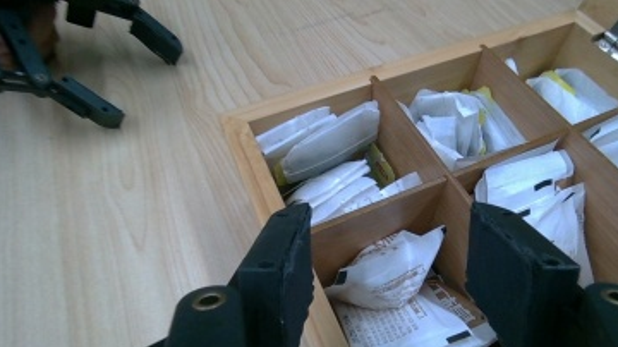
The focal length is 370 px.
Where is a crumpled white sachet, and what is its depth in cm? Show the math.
Position in the image: (381, 282)
Opposite edges: (353, 305), (437, 227)
Span in pixels = √((437 − 353)² + (305 − 227)²) = 115 px
Actual span ≈ 5.1 cm
Distance = focal length × actual span ÷ span in pixels = 370 × 5.1 ÷ 115 = 16.4 cm
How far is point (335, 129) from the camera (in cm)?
18.2
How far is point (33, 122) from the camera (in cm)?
27.5
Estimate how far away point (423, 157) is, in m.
0.172
